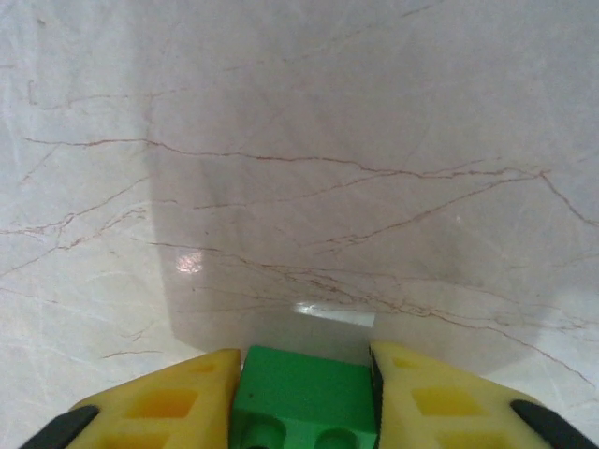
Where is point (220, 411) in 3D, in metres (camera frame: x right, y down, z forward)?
(-0.014, 0.035, 0.069)

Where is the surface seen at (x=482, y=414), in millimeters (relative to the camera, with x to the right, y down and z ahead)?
(31, 31, 61)

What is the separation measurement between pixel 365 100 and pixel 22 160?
0.245 ft

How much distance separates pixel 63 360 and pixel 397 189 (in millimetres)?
105

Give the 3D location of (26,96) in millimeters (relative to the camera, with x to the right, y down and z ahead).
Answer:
(-55, -26, 74)

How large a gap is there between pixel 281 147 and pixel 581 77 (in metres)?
0.053

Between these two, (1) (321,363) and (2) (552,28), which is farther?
(1) (321,363)

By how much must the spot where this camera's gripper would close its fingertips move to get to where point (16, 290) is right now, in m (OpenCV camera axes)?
(-0.076, -0.018, 0.004)

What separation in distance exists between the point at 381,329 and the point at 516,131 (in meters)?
0.051

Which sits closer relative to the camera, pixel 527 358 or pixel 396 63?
pixel 396 63

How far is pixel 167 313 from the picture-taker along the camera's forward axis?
0.094m

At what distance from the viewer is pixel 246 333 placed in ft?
0.308

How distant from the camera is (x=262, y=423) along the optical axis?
76mm

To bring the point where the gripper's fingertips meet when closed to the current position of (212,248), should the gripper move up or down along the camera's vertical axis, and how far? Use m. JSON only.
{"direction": "up", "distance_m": 0.030}

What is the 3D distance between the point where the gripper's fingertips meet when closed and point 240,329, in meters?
0.018

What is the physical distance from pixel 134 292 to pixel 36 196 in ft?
0.103

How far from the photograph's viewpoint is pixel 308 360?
9.2cm

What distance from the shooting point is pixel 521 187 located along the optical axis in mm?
70

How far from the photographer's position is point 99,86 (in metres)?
0.072

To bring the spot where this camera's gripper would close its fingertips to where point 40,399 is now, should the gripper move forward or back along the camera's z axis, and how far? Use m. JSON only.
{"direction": "forward", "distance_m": 0.022}

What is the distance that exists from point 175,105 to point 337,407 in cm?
7.1

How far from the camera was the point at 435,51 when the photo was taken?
0.063 meters

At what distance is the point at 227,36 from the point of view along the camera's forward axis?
0.214 feet

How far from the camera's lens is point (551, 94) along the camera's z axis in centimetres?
6.3
